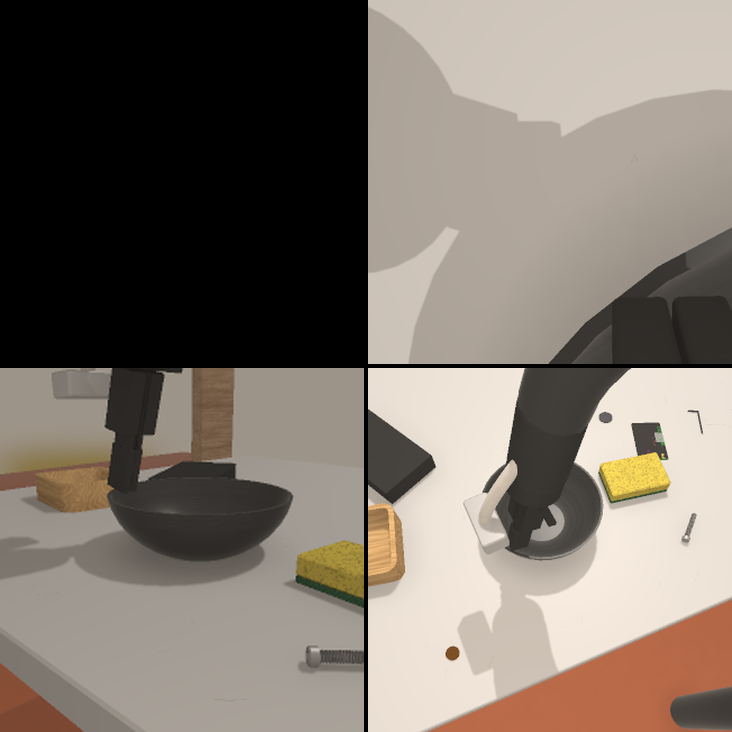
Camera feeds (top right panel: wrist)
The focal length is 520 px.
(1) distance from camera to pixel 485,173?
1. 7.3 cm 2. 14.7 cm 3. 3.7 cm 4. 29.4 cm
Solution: 2
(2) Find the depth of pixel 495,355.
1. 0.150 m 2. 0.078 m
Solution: 1
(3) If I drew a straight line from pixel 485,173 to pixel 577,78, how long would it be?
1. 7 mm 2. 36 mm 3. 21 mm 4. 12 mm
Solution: 2
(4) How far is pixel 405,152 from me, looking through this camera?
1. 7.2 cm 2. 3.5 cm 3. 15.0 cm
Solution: 3
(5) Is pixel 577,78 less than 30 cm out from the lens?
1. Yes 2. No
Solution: 1
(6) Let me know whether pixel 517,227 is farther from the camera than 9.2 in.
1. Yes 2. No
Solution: 2
